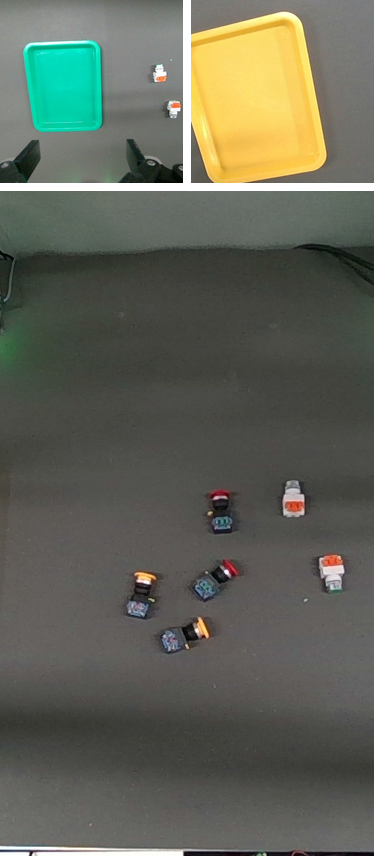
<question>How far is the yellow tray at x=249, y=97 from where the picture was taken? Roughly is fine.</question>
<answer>581mm</answer>
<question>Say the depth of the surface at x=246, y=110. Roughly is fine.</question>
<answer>586mm</answer>
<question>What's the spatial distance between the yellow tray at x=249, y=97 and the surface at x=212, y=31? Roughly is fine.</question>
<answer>155mm</answer>
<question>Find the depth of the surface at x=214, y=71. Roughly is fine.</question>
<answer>569mm</answer>
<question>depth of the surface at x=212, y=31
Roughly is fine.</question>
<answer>527mm</answer>
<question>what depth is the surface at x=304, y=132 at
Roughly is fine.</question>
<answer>597mm</answer>
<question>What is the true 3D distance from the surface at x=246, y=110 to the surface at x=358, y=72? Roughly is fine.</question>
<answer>243mm</answer>
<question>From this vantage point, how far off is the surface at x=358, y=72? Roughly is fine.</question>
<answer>575mm</answer>
